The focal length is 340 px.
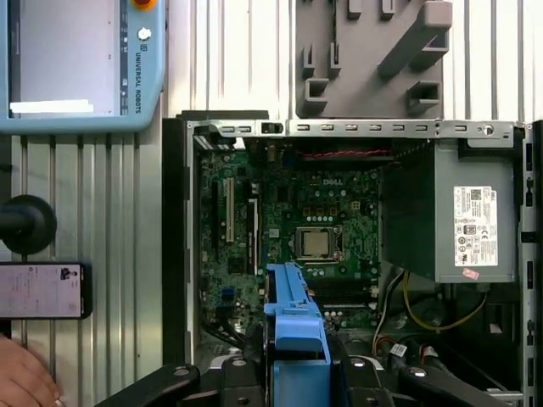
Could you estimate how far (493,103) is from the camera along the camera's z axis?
1.589 feet

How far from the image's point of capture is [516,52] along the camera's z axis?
1.594 feet

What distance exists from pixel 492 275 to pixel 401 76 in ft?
0.973

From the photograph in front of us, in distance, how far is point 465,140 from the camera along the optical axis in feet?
1.032

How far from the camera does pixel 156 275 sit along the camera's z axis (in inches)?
18.67

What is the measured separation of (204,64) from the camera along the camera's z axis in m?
0.473

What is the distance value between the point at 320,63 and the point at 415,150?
0.637ft

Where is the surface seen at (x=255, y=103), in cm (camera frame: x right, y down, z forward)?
(-2.1, -14.8, 47.4)

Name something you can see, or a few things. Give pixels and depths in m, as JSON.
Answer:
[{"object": "phone", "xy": [42, 289], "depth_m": 0.459}, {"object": "motherboard", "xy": [315, 230], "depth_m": 0.456}]

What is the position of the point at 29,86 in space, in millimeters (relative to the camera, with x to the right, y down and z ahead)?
(-323, -163, 445)

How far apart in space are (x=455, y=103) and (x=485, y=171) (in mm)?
206

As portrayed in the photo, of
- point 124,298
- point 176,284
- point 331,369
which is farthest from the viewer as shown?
point 124,298

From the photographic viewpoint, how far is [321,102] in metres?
0.436

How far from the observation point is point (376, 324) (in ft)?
1.515

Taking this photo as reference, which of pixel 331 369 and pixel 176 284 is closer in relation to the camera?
pixel 331 369

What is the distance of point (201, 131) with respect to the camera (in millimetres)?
316

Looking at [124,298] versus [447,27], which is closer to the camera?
[447,27]

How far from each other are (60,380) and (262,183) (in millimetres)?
401
